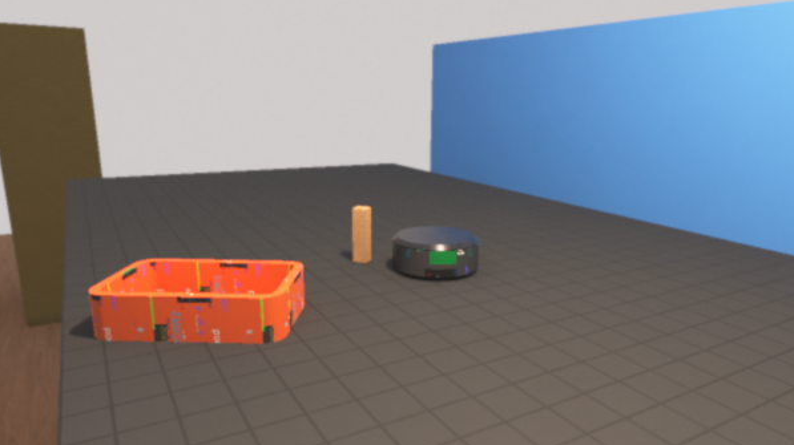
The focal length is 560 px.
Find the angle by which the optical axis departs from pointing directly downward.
around 77°
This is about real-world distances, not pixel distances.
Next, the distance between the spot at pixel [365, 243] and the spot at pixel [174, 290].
around 0.184 meters
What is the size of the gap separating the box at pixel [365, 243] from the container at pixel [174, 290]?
around 0.117 meters
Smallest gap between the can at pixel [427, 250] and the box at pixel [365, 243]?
around 0.028 meters
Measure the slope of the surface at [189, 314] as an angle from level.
around 90°
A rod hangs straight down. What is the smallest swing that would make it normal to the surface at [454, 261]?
around 90°
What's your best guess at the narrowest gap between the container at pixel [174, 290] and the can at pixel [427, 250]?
around 0.107 meters
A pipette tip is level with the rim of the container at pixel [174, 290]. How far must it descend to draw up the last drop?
around 0.027 meters
